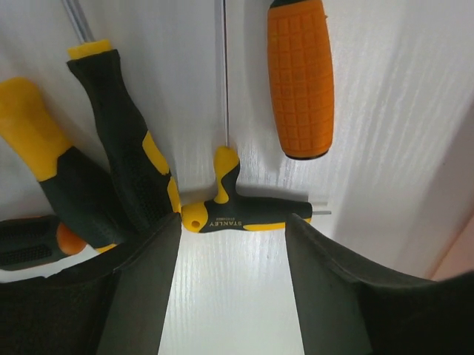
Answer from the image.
In which direction and by how much should the end effector translate sideways to align with the yellow handle at (x=28, y=129)? Answer in centimeters.
left 8.8

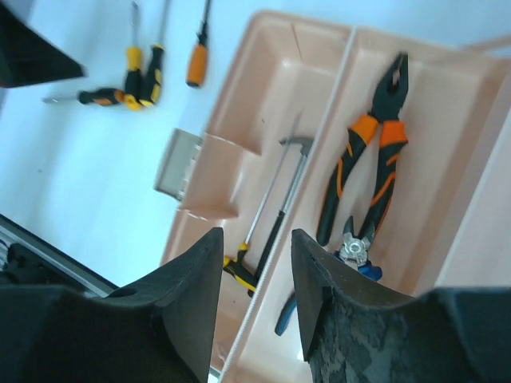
In which direction and by how much should the end effector translate sideways to align with the pliers at (x=391, y=92)? Answer in centimeters.
right 12.7

